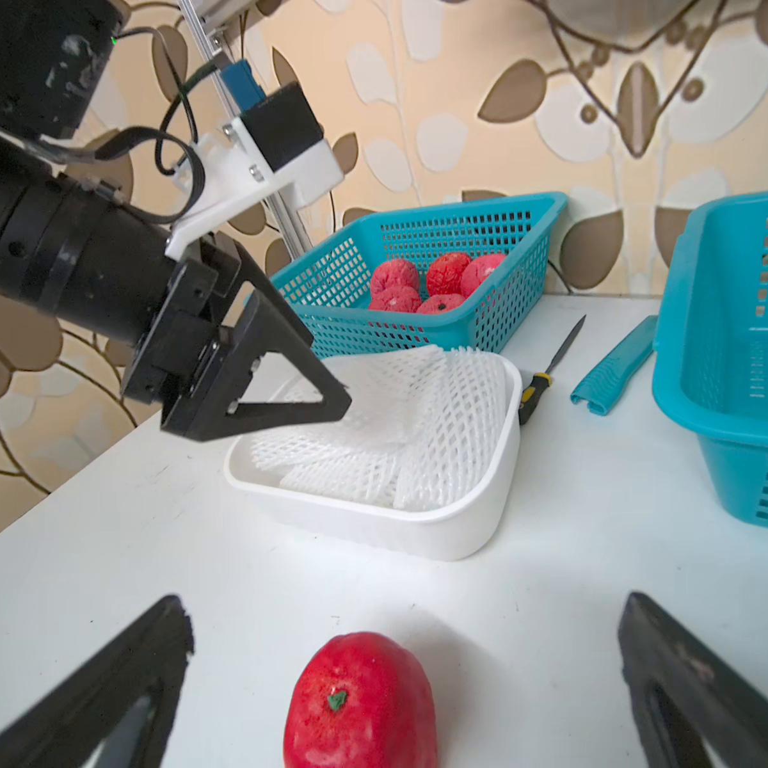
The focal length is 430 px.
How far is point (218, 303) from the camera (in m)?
0.22
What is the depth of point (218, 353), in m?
0.20
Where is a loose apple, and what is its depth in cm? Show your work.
Pixel: (361, 698)
Endpoints: (291, 699), (434, 699)
Apparent size = 434 - 291 = 143 px
True size: about 7.0 cm
Depth = focal length * true size / apparent size = 430 * 7.0 / 143 = 21.0 cm
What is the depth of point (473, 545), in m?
0.29
